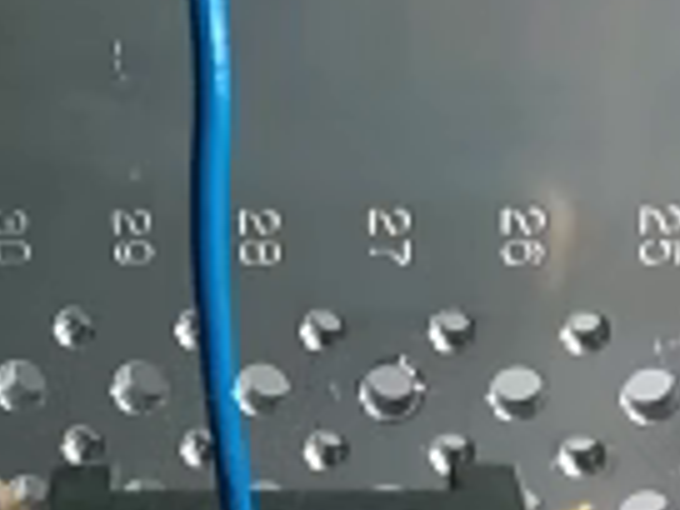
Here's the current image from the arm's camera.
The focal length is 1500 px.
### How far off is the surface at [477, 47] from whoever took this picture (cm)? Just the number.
22.2

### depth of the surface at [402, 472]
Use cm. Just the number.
23.8

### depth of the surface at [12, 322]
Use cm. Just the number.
23.8

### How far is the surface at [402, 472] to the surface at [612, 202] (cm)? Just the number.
5.3

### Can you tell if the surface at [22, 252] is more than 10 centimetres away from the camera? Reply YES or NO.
YES

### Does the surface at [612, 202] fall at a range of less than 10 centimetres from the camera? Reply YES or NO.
NO

